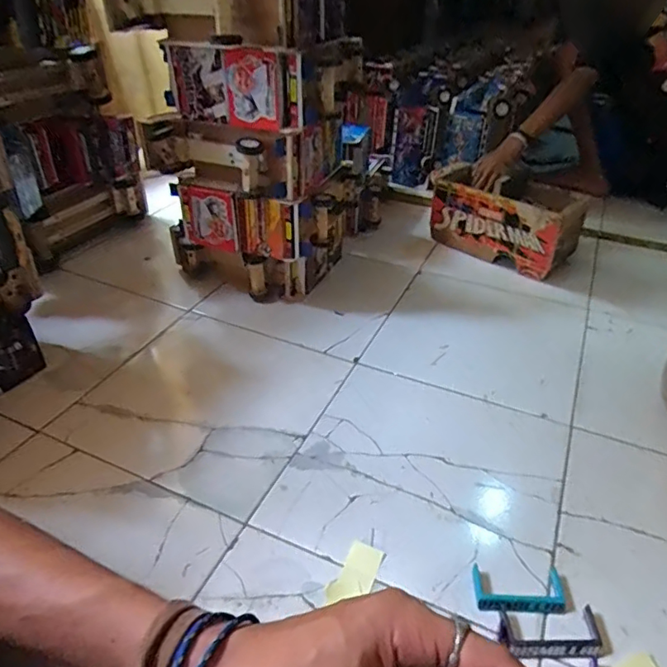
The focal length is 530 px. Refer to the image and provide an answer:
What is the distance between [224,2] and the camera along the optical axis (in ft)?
2.674

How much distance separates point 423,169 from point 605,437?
976 millimetres

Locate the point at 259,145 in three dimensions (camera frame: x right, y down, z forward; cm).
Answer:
(-13.2, -33.4, 94.8)

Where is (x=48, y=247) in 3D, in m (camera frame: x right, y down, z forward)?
(-0.655, -0.197, 1.232)

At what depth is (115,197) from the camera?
1.367m

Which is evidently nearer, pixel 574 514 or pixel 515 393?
pixel 574 514

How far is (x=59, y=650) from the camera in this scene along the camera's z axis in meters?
0.245

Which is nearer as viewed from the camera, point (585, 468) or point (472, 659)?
point (472, 659)

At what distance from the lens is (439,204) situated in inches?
52.47

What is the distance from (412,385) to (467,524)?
0.968ft

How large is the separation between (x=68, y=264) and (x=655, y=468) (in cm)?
126.8

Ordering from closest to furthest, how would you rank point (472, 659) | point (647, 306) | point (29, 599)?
point (472, 659) → point (29, 599) → point (647, 306)

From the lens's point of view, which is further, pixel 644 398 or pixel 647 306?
pixel 647 306

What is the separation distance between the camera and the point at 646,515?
2.490 ft

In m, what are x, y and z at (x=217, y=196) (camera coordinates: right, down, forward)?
(-0.223, -0.265, 1.033)

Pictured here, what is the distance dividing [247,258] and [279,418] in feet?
1.283

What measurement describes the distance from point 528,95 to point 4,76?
1273 millimetres

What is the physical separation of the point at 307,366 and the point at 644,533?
59.7 centimetres

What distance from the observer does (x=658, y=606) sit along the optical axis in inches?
25.75

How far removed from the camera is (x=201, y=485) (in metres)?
0.803

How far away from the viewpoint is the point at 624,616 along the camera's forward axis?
64.1 cm

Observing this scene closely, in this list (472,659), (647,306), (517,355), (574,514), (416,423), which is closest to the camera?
(472,659)

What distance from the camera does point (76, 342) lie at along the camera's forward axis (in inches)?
42.36
